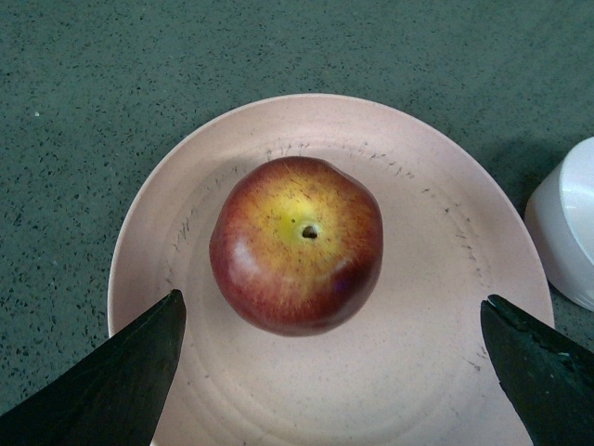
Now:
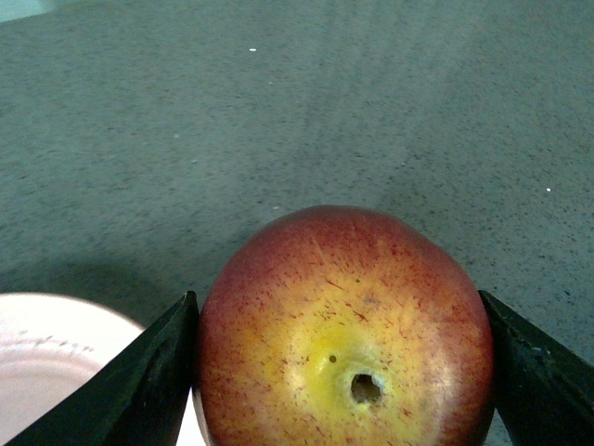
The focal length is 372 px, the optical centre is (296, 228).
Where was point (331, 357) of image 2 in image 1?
moved
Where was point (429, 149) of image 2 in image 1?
out of view
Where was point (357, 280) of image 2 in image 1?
moved
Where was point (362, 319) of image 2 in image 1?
moved
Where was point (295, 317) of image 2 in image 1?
moved
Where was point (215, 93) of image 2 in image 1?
[500, 23]
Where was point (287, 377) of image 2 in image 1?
moved
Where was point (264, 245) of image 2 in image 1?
moved
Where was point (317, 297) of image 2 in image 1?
moved
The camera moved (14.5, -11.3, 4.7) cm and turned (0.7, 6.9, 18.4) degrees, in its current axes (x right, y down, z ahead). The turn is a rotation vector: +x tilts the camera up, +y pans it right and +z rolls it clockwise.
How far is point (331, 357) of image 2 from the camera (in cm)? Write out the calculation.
Same point in image 1: it moved, so can't triangulate
Depth ≈ 7.1 cm
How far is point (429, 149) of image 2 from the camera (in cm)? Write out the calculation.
Same point in image 1: out of view, so can't triangulate
Depth ≈ 30.9 cm
